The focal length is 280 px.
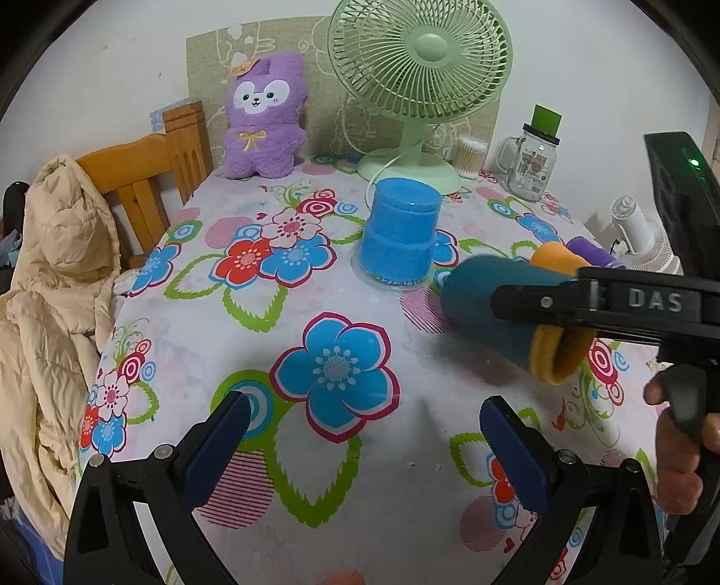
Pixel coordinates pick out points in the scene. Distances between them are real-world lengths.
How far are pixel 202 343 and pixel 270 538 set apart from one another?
0.488 feet

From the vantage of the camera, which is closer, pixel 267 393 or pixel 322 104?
pixel 267 393

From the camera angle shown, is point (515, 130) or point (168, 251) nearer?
point (168, 251)

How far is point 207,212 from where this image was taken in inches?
12.26

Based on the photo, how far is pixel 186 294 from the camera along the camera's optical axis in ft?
0.716

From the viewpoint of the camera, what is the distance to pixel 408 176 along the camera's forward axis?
1.199 ft

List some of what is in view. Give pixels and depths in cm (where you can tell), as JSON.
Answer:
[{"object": "teal cup", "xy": [486, 311]}, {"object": "blue cup", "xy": [401, 234], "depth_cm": 20.0}, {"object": "plush toy", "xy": [263, 117], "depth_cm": 31.2}, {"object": "jacket", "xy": [54, 279]}, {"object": "glass jar", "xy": [533, 162]}, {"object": "green fan", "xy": [419, 81], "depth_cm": 21.8}]

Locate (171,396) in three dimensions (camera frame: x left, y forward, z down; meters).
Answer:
(0.137, 0.158, 0.059)

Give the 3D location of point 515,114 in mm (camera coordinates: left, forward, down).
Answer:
(-320, 403, -421)

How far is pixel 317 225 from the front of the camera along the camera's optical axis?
297 mm

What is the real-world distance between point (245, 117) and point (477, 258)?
0.382 meters

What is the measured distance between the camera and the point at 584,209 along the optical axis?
23.18 inches

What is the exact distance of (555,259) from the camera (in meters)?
0.216

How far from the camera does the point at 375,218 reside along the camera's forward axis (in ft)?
0.673

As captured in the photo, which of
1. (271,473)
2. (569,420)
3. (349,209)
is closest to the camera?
(271,473)

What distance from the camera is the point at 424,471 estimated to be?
0.473 ft

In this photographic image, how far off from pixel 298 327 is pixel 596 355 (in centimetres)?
28.9

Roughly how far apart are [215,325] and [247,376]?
0.057m
